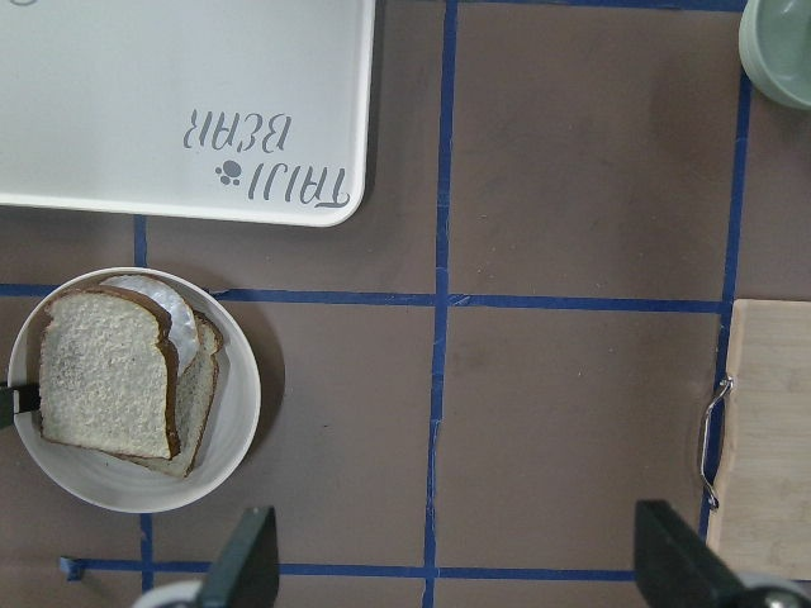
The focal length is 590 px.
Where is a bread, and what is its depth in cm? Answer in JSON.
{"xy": [108, 357], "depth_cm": 44.3}
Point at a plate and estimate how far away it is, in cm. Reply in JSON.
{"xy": [114, 484], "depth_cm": 48.7}
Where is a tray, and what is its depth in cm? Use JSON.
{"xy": [186, 108], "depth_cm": 46.3}
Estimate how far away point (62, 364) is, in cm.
44.9
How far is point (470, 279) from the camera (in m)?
0.483
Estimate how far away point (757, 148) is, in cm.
47.2
